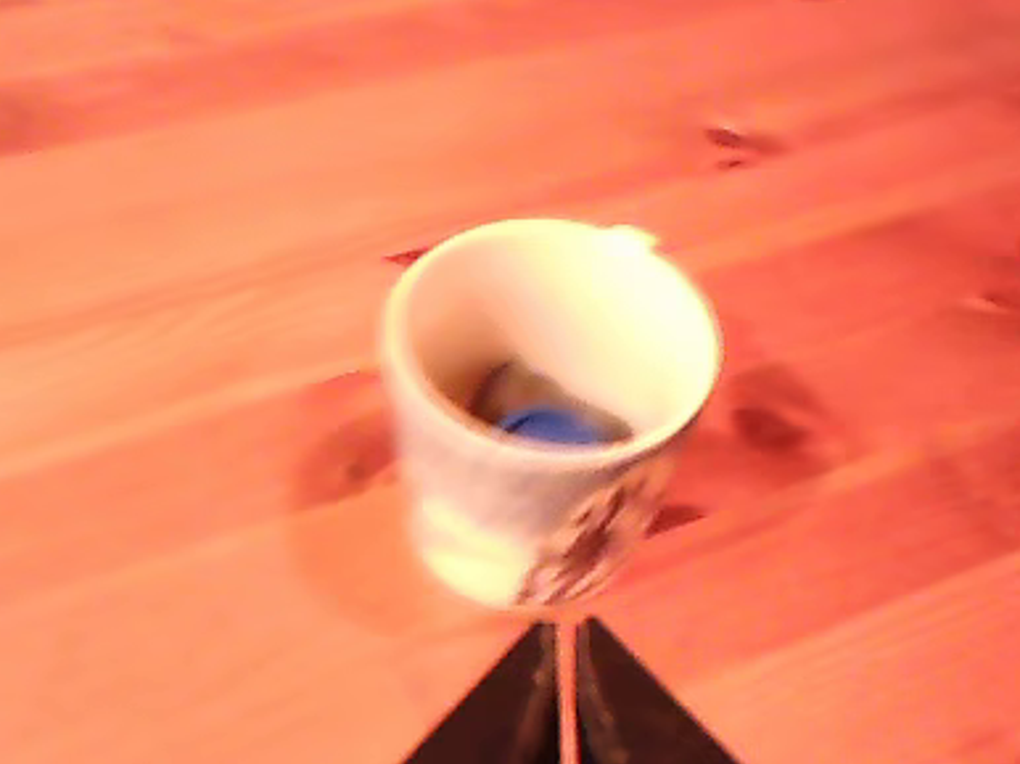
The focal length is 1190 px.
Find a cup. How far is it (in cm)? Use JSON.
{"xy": [521, 522], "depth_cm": 29.4}
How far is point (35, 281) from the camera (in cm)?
39.9
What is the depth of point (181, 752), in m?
0.302
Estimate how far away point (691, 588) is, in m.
0.346
